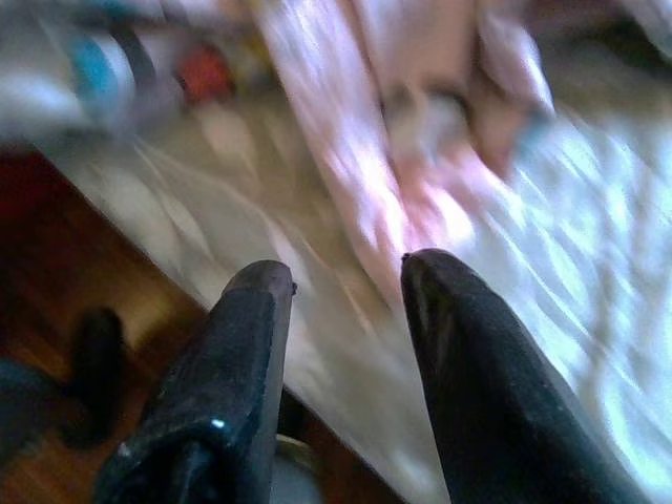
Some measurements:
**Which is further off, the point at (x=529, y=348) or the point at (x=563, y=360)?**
The point at (x=563, y=360).

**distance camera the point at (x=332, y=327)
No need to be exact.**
About 23 centimeters.

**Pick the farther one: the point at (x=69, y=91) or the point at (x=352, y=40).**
The point at (x=69, y=91).

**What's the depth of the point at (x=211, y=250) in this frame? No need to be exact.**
About 24 centimeters.

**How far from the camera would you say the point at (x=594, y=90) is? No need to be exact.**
About 25 centimeters.

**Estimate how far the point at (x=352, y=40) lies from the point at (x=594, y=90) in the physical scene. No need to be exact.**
About 16 centimeters.

